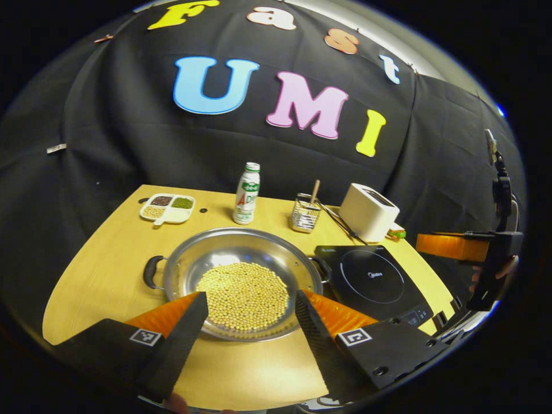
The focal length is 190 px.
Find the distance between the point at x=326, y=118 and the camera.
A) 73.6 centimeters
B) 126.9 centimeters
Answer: A
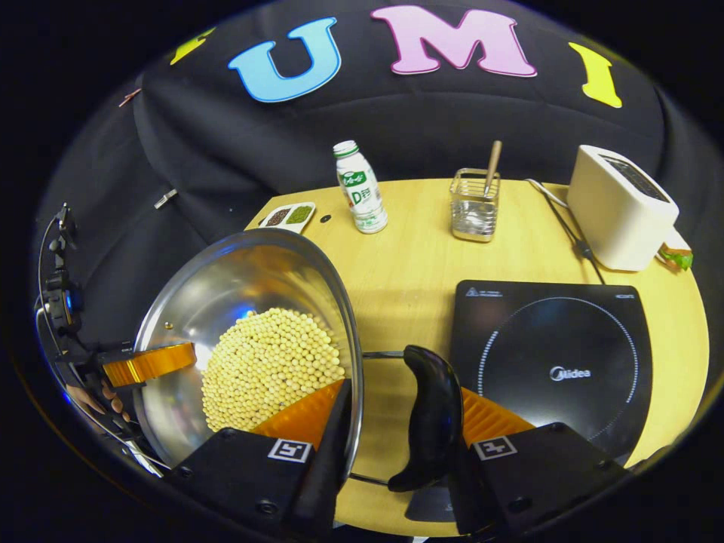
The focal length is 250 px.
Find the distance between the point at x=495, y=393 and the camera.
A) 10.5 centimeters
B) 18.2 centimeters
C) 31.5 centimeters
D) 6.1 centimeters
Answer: B
